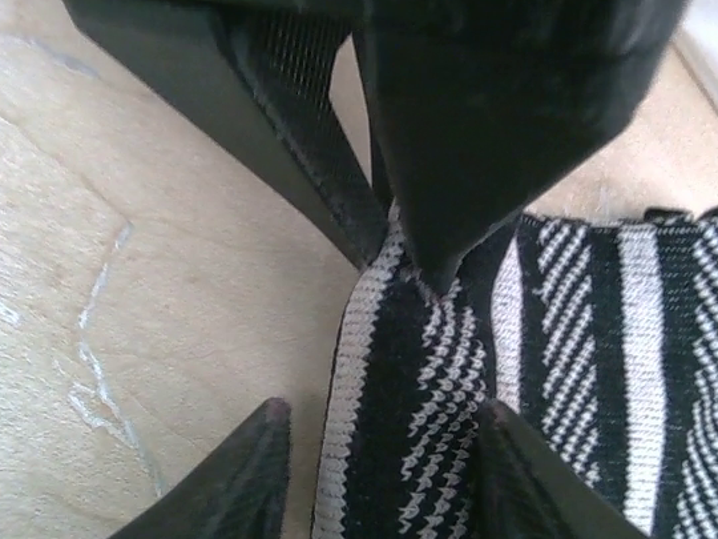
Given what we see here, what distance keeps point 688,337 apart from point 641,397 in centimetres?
2.0

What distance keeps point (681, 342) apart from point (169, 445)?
0.12 m

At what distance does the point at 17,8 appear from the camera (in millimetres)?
111

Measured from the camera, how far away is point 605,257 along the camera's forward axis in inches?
5.14

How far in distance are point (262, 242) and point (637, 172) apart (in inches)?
4.97

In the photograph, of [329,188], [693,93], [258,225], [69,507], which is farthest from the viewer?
[693,93]

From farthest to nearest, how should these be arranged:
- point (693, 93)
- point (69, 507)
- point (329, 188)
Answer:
point (693, 93) > point (69, 507) > point (329, 188)

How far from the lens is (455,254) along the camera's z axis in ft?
0.25

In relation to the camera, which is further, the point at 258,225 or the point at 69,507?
the point at 258,225

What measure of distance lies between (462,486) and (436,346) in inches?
1.02

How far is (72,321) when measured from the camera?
101mm

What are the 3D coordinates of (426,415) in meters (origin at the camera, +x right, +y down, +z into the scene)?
(0.013, 0.027, 0.098)

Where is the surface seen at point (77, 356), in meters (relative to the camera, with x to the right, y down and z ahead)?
(-0.052, 0.016, 0.100)

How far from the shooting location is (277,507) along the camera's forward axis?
0.09 meters

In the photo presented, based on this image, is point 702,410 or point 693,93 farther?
point 693,93

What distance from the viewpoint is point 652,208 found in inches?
6.30

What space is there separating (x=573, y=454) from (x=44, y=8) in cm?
15.3

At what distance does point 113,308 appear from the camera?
104 mm

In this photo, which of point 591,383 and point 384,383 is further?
point 591,383

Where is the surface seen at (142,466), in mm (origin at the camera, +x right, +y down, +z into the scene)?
(-40, 36, 99)

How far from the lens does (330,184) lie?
7.3cm

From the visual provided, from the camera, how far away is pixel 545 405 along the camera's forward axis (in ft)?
0.40
